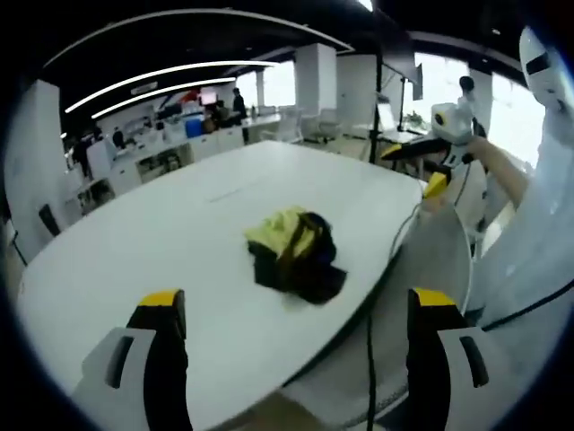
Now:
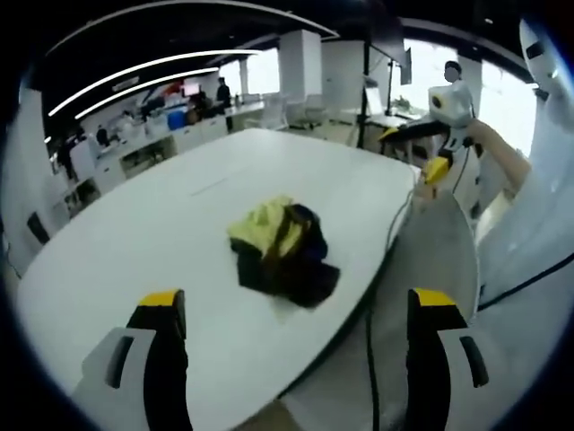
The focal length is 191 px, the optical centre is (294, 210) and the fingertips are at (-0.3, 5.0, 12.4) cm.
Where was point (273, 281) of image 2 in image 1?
[285, 281]
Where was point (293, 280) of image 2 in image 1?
[304, 281]
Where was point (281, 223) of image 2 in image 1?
[295, 228]
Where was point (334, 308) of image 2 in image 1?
[340, 306]
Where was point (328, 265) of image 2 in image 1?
[336, 268]
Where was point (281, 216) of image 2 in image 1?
[296, 223]
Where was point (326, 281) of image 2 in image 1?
[334, 282]
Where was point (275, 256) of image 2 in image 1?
[290, 257]
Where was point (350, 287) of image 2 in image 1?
[355, 288]
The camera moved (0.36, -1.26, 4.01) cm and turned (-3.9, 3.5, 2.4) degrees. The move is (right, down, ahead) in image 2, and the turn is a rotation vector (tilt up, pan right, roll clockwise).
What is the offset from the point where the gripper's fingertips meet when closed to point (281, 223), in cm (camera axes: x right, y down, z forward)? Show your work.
Match in image 1: (295, 228)
Lens distortion: small
With the camera's turn undone = (295, 228) rotated by (3.9, -3.5, -2.4) degrees = (284, 215)
Shift in y = 215 - 223 = -8 px, too small to triangulate
Depth by eye: about 31.9 cm
Right of the camera = (x - centre x) * depth / focal length = (281 - 294) * 31.9 / 191 = -2.2 cm
Down from the camera = (y - centre y) * depth / focal length = (223 - 210) * 31.9 / 191 = 2.2 cm
From the fingertips = (right, down, depth) - fingertips = (-2.2, 2.2, 31.9) - (-0.3, 5.0, 12.4) = (-1.9, -2.8, 19.5) cm
Would closing now pinch that exact spot? no
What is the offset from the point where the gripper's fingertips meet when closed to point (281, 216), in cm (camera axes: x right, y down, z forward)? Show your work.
Match in image 1: (296, 223)
Lens distortion: small
With the camera's turn undone = (296, 223) rotated by (3.9, -3.5, -2.4) degrees = (285, 210)
Shift in y = 210 - 216 = -6 px, too small to triangulate
Depth by eye: about 33.2 cm
Right of the camera = (x - centre x) * depth / focal length = (281 - 294) * 33.2 / 191 = -2.3 cm
Down from the camera = (y - centre y) * depth / focal length = (216 - 210) * 33.2 / 191 = 1.0 cm
From the fingertips = (right, down, depth) - fingertips = (-2.3, 1.0, 33.2) - (-0.3, 5.0, 12.4) = (-2.0, -4.0, 20.8) cm
Would closing now pinch that exact spot? no
